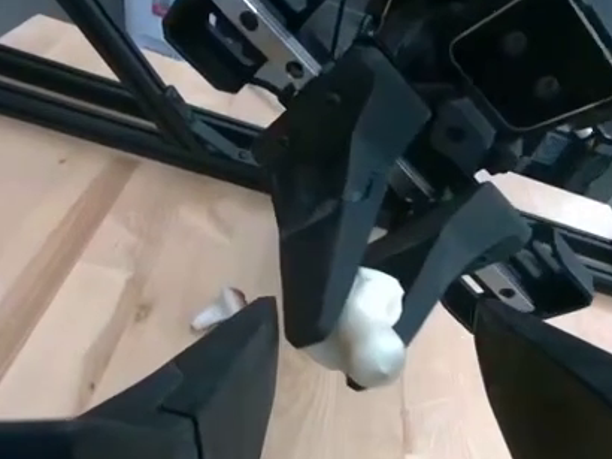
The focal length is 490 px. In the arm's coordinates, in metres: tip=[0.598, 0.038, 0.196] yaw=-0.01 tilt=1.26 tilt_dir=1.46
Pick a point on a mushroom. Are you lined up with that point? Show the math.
Mushroom: pixel (358, 323)
Going straight down, the gripper lands at: (365, 345)
Gap right in the image: about -0.002 m
Gap up in the image: about 0.005 m
Image right, in the arm's axes = (cos(yaw), sin(yaw)) = (cos(-0.01), sin(-0.01)) = (1.000, -0.010)
Image up, in the arm's axes = (-sin(yaw), cos(yaw)) = (0.010, 1.000)
Move = gap right * image right + gap up * image up = -0.002 * (1.000, -0.010) + 0.005 * (0.010, 1.000) = (-0.002, 0.005) m
Goal = tip + move = (0.598, 0.038) + (-0.002, 0.005) = (0.596, 0.043) m
Distance to move = sqrt((-0.002)^2 + 0.005^2) = 0.005 m
Lined up (within 0.02 m)? 0.005 < 0.02, so yes
